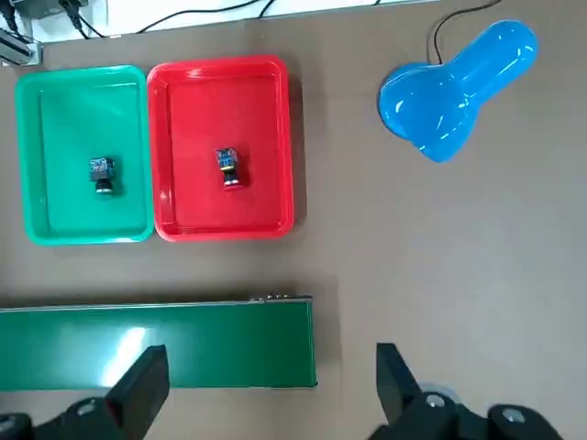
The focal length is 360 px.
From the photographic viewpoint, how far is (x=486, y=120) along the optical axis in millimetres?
641

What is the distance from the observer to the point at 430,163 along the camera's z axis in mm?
652

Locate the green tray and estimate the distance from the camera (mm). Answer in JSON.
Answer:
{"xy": [55, 206], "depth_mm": 711}

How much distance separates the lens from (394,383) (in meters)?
0.109

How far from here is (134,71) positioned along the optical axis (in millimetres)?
655

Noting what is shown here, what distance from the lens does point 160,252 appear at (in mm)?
699

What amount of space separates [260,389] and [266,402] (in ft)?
0.096

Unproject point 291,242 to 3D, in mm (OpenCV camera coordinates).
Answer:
(-7, 40, 678)

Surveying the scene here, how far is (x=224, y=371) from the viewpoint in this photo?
627 millimetres

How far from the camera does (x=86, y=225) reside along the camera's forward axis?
70.7 cm

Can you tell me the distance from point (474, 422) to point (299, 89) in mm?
646

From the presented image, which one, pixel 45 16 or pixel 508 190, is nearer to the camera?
pixel 508 190

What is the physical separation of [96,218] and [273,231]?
36.2 cm

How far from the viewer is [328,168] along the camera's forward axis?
2.187 feet

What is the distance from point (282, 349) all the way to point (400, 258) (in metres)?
0.270

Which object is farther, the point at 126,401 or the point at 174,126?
the point at 174,126

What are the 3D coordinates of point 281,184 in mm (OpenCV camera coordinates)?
(-25, -69, 662)

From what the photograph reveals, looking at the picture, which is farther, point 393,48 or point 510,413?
point 393,48

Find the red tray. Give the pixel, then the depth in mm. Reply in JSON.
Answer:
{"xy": [262, 212], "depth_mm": 677}
